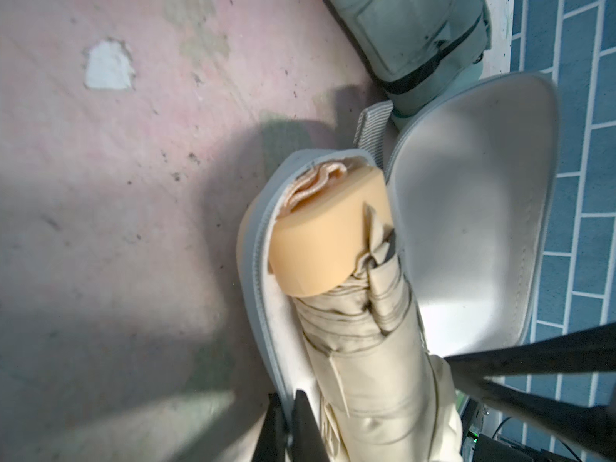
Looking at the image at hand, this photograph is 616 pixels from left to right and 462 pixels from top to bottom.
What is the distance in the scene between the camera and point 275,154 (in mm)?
94

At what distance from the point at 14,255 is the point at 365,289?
0.279 ft

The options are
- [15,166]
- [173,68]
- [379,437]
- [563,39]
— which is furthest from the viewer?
[563,39]

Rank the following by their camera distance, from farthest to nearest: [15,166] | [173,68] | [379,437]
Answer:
[379,437]
[173,68]
[15,166]

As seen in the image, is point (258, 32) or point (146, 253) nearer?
point (146, 253)

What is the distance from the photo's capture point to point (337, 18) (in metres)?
0.116

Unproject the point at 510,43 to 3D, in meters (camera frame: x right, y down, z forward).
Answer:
(0.285, -0.247, 0.409)

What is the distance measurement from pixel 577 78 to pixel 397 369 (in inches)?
22.66

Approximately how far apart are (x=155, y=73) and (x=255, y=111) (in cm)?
3.0

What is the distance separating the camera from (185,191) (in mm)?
71

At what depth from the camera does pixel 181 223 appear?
0.071 metres

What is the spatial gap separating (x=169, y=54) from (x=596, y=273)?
0.642 meters

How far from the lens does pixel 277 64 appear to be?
9.3cm

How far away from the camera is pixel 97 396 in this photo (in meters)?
0.057

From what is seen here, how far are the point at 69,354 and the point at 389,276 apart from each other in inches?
3.38

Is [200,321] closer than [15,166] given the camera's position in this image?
No

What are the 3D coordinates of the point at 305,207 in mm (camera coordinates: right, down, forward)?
(-1, -6, 79)

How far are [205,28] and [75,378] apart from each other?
0.091 m

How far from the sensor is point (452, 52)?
12.3 cm

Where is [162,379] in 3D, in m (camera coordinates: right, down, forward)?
(-0.041, 0.039, 0.068)

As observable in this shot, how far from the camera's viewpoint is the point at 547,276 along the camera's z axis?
0.493 meters

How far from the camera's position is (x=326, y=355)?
0.086 m

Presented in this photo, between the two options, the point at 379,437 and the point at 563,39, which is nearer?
the point at 379,437
